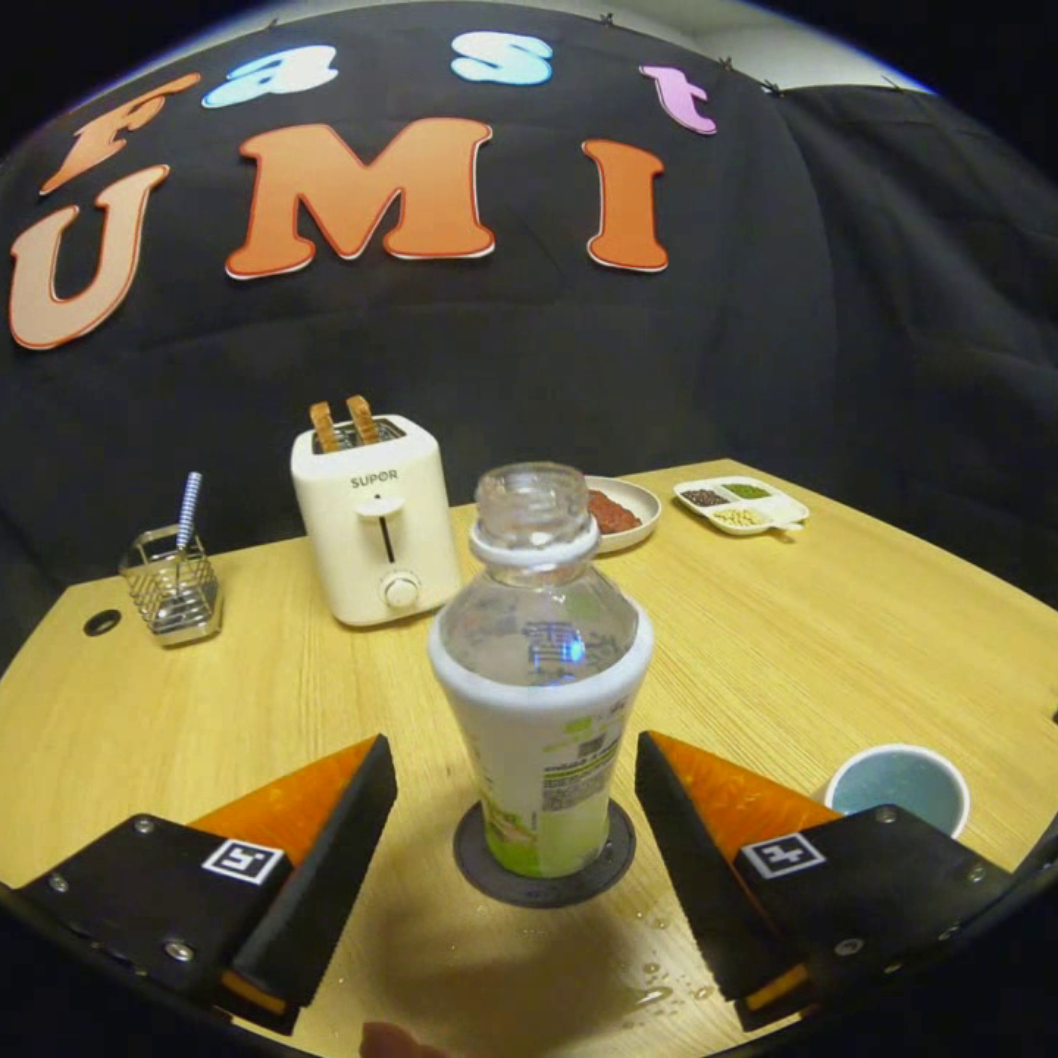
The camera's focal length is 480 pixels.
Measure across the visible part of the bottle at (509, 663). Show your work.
True span ≈ 5.7 cm
Opposite edges: (428, 645), (637, 693)
Apparent span = sqrt((637 - 428)^2 + (693 - 645)^2) = 214 px
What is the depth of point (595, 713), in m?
0.115
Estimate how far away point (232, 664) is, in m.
0.360
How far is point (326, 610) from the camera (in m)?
0.433
